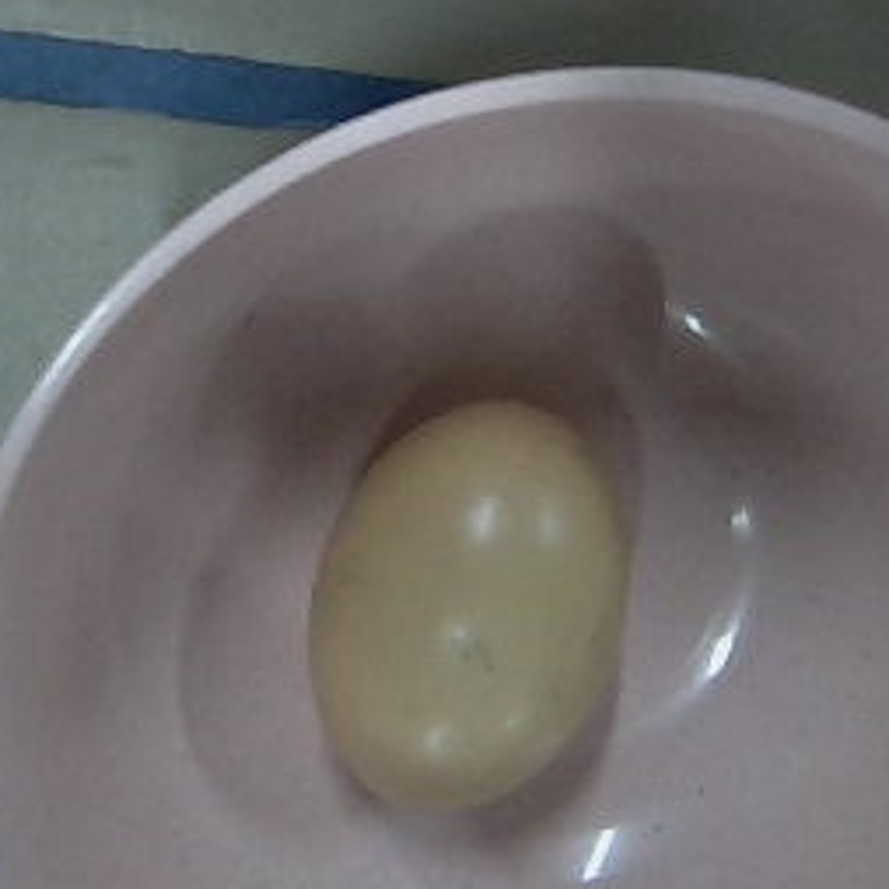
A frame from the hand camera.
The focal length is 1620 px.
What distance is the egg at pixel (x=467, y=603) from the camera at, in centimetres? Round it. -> 21 cm
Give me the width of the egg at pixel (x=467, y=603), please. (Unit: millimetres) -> 41 mm
